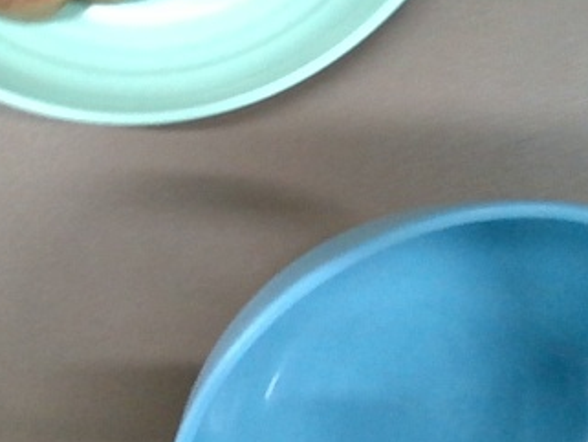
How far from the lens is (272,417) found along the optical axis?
0.193 meters

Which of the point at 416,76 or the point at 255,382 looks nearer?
the point at 255,382

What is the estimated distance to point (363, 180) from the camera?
0.233 metres

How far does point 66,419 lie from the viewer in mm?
234

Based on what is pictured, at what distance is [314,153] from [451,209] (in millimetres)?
93

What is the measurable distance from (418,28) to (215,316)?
112mm

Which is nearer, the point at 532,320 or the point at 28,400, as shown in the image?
the point at 532,320

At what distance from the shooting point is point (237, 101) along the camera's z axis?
0.198 metres

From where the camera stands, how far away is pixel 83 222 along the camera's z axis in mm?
225

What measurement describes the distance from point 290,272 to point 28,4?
0.116 m

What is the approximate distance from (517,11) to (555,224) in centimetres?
9.0

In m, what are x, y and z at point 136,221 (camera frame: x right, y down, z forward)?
(-0.051, 0.000, 0.227)

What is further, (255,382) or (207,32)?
(207,32)

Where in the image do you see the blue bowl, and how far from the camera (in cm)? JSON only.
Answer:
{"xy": [504, 428], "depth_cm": 20.4}

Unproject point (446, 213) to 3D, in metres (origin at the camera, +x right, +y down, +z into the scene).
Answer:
(0.029, -0.001, 0.141)

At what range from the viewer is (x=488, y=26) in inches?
9.05

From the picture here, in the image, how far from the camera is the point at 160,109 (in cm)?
20.1

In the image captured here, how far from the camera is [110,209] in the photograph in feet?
0.739
